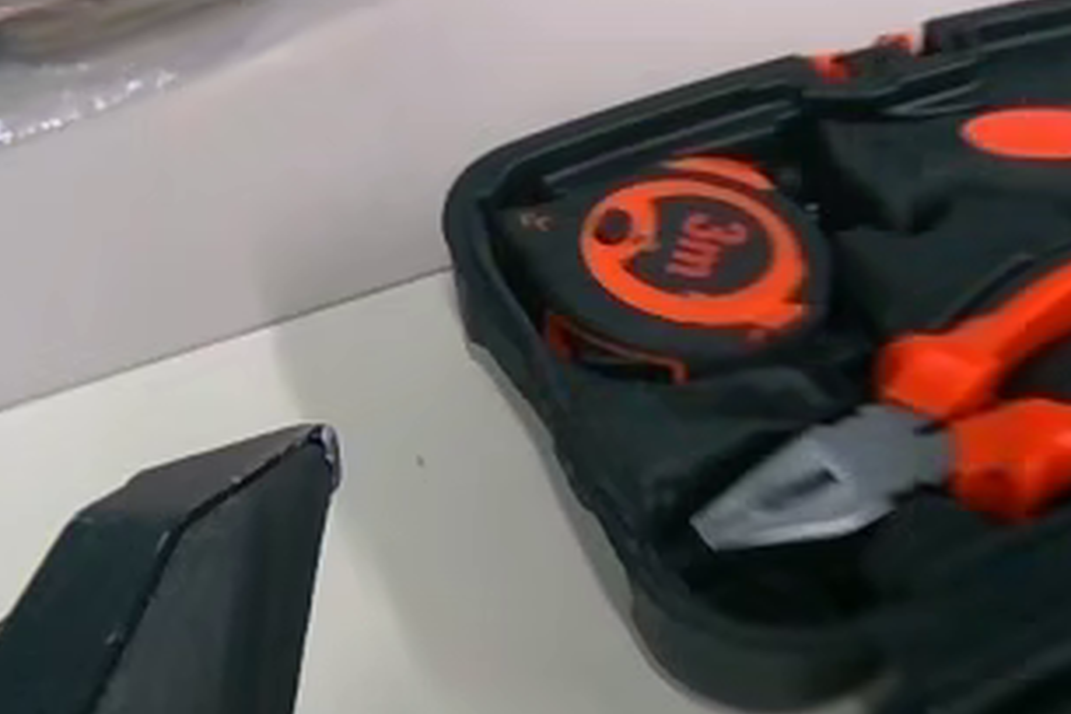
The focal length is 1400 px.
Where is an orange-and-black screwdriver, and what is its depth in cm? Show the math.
Location: (684, 267)
Endpoints: (543, 314), (816, 227)
Span in pixels = sqrt((816 - 543)^2 + (314 - 227)^2) = 287 px
Actual span: about 6.0 cm
Distance from the camera = focal length * actual span / span in pixels = 1400 * 6.0 / 287 = 29.3 cm
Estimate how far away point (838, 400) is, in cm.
26.2
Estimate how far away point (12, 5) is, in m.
0.316
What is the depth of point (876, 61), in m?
0.328
